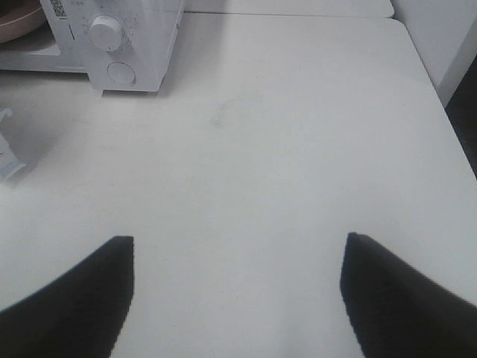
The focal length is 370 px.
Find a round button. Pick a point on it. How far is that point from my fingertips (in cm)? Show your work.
Where the fingertips would meet: pixel (239, 261), depth ≈ 12.0 cm
Round button: pixel (106, 33), depth ≈ 43.1 cm
Ahead = object depth − fingertip depth = 43.1 − 12.0 = 31.1 cm
Right of the fingertips ≈ -15.2 cm
Down from the fingertips ≈ -18.3 cm
Straight-line distance = √(ahead² + right² + down²) = √(31.1² + (-15.2)² + (-18.3)²) = 39.2 cm
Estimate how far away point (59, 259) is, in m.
0.376
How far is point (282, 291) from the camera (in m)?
0.354
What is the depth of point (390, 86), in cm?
55.6
